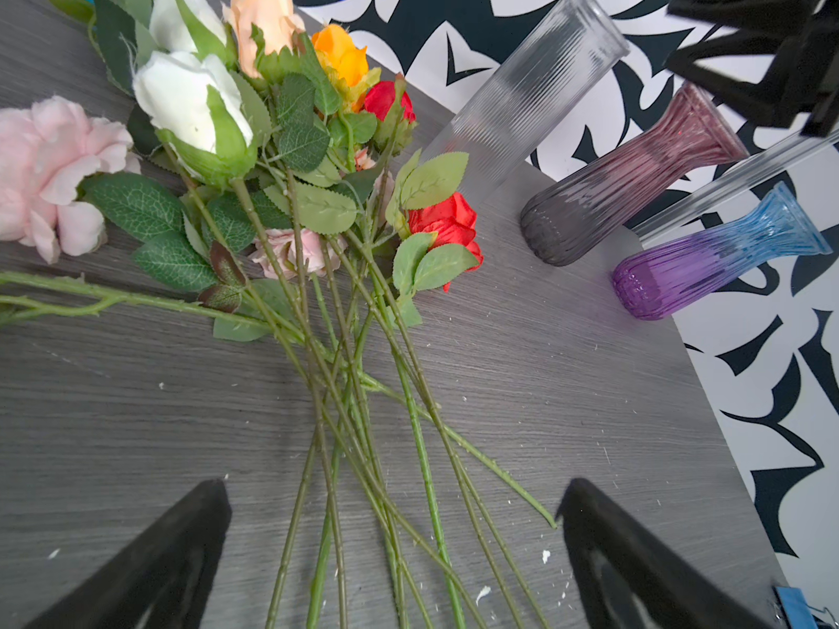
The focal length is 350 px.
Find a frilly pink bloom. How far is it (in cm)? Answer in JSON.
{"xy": [26, 158], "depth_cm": 15.3}
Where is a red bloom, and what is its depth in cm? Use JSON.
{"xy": [449, 217], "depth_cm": 29.6}
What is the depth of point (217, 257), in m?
0.19
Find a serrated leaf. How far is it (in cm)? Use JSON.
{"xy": [169, 260], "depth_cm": 18.5}
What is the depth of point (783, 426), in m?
0.58
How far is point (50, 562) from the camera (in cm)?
14.6
